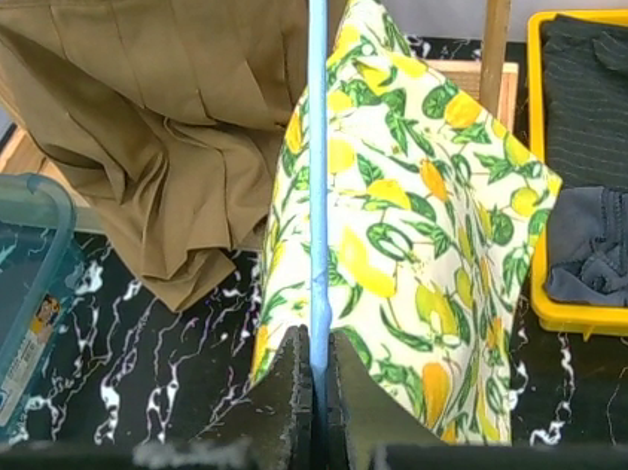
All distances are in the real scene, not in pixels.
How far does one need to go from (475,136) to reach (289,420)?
0.254 m

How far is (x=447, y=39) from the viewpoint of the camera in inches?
29.07

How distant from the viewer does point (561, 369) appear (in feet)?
1.605

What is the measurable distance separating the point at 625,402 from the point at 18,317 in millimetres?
527

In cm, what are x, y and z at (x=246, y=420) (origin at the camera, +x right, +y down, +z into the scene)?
(-1.0, 2.8, 8.7)

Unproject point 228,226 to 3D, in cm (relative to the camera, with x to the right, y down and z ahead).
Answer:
(-7.8, -0.7, 53.6)

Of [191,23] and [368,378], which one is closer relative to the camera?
[368,378]

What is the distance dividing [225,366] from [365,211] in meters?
0.356

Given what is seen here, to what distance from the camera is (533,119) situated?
22.47 inches

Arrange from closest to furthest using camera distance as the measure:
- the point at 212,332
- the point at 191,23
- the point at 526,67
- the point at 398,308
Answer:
the point at 398,308 < the point at 191,23 < the point at 212,332 < the point at 526,67

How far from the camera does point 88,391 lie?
0.558m

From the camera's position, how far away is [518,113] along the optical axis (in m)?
0.631

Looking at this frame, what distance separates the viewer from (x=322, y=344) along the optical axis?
4.79 inches

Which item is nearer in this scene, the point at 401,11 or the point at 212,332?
the point at 212,332

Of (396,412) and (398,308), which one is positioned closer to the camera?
(396,412)

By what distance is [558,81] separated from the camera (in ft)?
1.985

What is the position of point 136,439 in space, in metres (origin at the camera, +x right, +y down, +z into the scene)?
(-0.162, 0.187, 0.523)

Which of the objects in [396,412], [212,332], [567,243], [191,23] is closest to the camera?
[396,412]

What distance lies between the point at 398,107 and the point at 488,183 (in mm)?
68

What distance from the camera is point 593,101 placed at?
1.920 feet

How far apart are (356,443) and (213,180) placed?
511 millimetres

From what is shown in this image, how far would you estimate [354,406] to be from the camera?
9.2 cm

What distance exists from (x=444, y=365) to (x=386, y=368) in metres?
0.028
